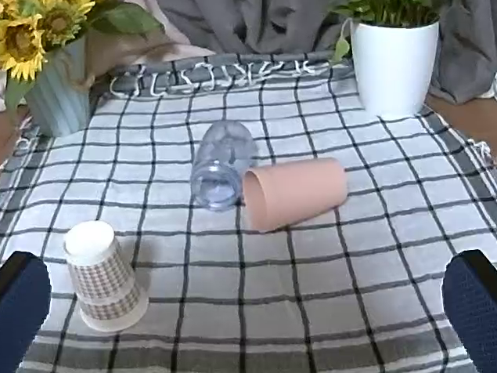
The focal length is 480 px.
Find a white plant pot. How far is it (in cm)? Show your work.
Position in the image: (393, 61)
Endpoints: (354, 70), (432, 70)
Size in pixels = 432 - 354 = 78 px
True size ≈ 12.2 cm
Depth = focal length · true size / size in pixels = 480 · 12.2 / 78 = 75.1 cm
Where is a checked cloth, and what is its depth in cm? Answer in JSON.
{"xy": [315, 330], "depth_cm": 40.9}
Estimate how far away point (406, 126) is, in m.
0.71
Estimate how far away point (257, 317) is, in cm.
43.2
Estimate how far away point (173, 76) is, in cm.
88.9
